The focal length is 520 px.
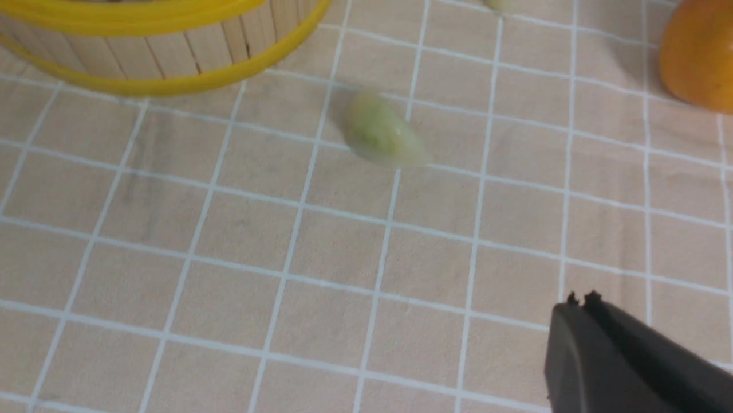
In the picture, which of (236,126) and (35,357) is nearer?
(35,357)

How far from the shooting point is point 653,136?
31.5 cm

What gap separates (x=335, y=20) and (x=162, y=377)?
0.22 metres

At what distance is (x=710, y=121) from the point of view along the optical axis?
32.3cm

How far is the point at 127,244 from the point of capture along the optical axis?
0.859 feet

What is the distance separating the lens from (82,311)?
24.9 cm

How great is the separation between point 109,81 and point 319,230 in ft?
0.45

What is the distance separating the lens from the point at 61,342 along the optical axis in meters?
0.24

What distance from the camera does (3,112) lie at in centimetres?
28.0

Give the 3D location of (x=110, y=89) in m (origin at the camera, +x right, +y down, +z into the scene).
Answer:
(-0.146, -0.069, 0.285)

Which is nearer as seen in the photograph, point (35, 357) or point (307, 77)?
point (35, 357)

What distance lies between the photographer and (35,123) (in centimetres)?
28.0

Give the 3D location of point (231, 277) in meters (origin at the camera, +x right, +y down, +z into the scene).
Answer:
(-0.073, 0.031, 0.261)

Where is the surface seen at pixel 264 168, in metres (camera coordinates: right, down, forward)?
(-0.062, -0.026, 0.283)

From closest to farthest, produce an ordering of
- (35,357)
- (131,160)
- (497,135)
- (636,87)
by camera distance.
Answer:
1. (35,357)
2. (131,160)
3. (497,135)
4. (636,87)

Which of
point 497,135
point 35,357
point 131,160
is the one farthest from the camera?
point 497,135

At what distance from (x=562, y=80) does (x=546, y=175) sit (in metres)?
0.07

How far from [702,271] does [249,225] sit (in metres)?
0.25

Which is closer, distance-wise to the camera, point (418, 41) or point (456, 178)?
point (456, 178)

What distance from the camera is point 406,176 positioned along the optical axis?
290mm

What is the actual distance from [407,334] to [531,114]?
0.499ft

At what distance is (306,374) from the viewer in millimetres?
249

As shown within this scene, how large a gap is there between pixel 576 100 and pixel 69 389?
31.2cm
